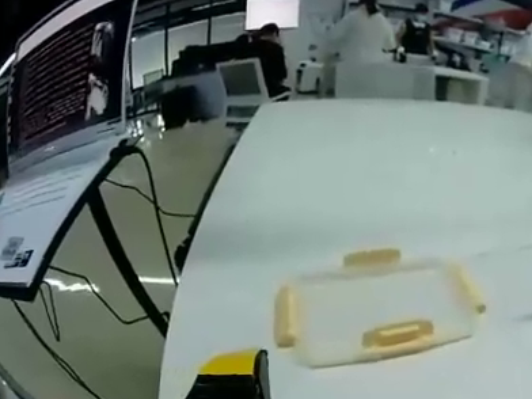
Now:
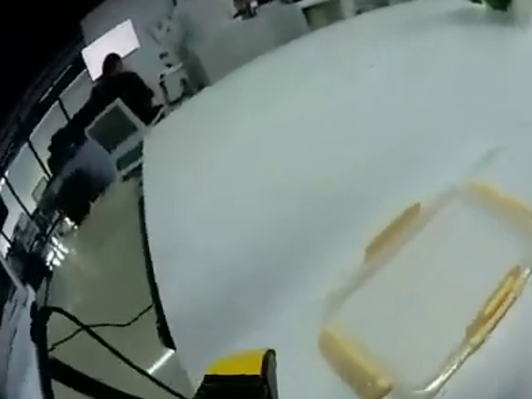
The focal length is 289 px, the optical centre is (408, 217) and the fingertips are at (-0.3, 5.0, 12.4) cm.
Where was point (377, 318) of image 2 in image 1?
[323, 302]
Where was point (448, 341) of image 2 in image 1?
[354, 344]
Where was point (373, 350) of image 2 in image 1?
[303, 319]
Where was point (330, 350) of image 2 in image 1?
[280, 299]
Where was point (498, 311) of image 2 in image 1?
[398, 346]
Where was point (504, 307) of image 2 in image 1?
[405, 347]
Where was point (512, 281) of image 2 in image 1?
[418, 331]
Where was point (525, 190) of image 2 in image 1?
[489, 289]
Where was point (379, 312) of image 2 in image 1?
[326, 300]
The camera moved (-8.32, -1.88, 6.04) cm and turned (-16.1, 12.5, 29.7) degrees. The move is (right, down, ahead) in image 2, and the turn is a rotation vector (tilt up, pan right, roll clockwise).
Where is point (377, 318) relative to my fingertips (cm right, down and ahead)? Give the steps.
In image 1: (323, 302)
Lens distortion: small
Corrected for the turn = (323, 302) rotated by (16.1, -12.5, -29.7) degrees = (295, 272)
Parallax in x = 295 - 377 = -82 px
Pixels from centre = 295 - 408 = -113 px
Depth = (focal length * move right - pixels from centre * move ahead) / parallax = (289 * (-8.32) - (-113) * 6.04) / (-82) = (-2404.48 - (-682.52)) / (-82) = -1721.96 / (-82) = 21.0 cm
Right of the camera ~ -2.3 cm
Down from the camera ~ 7.7 cm
Offset = (right, down, depth) - fingertips = (-2.3, 7.7, 21.0) - (-0.3, 5.0, 12.4) = (-2.0, 2.7, 8.6) cm
Would the fingertips close on that exact spot? no
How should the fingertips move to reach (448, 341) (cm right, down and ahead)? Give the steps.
In image 1: (354, 344)
Lens distortion: significant, but it mostly cancels in the depth
Corrected for the turn = (354, 344) rotated by (16.1, -12.5, -29.7) degrees = (344, 287)
Parallax in x = 344 - 448 = -104 px
Pixels from centre = 344 - 408 = -64 px
Depth = (focal length * move right - pixels from centre * move ahead) / parallax = (289 * (-8.32) - (-64) * 6.04) / (-104) = (-2404.48 - (-386.56)) / (-104) = -2017.92 / (-104) = 19.4 cm
Right of the camera ~ 2.9 cm
Down from the camera ~ 8.9 cm
Offset = (right, down, depth) - fingertips = (2.9, 8.9, 19.4) - (-0.3, 5.0, 12.4) = (3.2, 3.9, 7.0) cm
Would the fingertips close on that exact spot? no
